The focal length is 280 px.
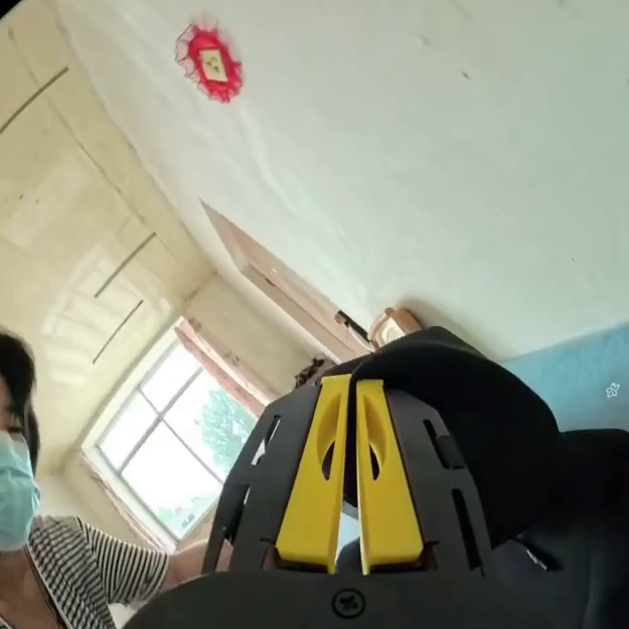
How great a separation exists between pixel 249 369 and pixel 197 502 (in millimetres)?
1993

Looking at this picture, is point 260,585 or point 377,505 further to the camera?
point 377,505

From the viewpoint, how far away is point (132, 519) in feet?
9.106

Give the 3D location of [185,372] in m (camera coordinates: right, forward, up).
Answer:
(-1.802, 3.673, -0.726)

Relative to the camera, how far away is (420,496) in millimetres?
58

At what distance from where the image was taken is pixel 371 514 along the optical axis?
0.056 meters

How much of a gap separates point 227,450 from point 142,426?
1.399 m

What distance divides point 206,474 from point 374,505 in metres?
4.041

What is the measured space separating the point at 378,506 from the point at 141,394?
14.783 ft

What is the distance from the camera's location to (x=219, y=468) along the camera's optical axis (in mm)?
3250

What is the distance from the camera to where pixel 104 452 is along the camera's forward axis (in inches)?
133.87

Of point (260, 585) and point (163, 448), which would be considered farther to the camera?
point (163, 448)

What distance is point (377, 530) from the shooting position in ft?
0.170

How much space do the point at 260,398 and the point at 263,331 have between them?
832 millimetres

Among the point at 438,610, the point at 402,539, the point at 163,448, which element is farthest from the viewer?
the point at 163,448

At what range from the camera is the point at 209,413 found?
3485 mm

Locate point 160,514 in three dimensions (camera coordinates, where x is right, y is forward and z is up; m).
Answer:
(-2.346, 3.045, -2.667)

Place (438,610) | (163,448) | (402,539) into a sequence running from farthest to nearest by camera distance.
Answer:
(163,448)
(402,539)
(438,610)

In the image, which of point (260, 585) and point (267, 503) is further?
point (267, 503)

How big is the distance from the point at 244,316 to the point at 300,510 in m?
3.734

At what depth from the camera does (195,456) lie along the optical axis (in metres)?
3.320

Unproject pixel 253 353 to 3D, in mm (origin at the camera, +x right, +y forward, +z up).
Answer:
(-776, 3502, -469)

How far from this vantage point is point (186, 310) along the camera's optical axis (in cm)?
376.9
